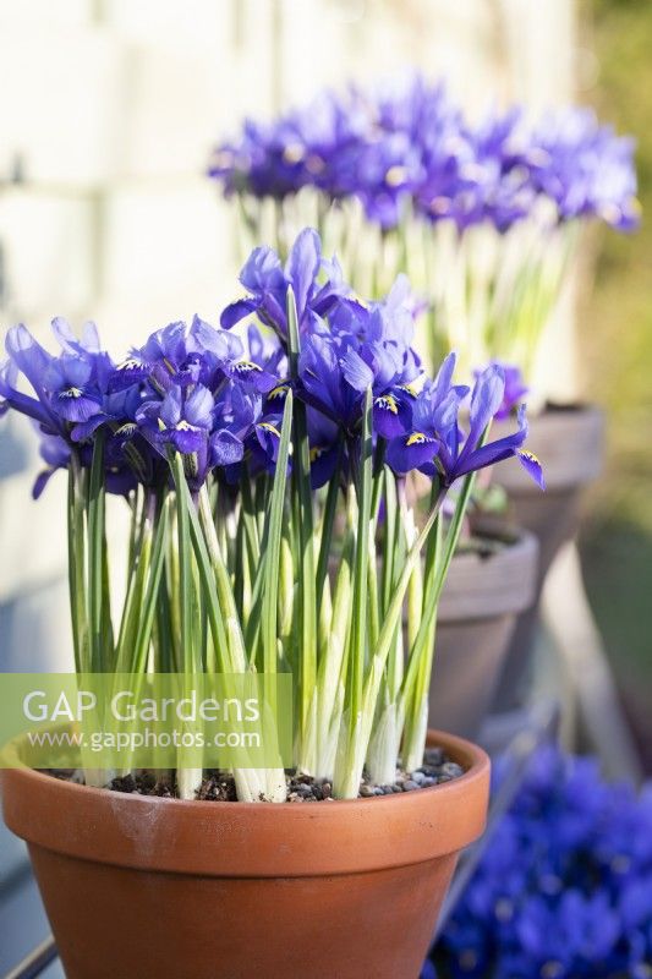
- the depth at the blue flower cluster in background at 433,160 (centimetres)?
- I'd say 98.7 cm.
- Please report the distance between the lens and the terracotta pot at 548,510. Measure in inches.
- Close to 43.0 in.
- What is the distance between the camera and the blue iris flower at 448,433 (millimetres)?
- 658 mm from the camera.
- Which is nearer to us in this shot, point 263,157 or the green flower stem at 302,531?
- It's the green flower stem at 302,531.
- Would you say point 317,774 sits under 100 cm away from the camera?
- Yes.
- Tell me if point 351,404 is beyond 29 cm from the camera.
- Yes.
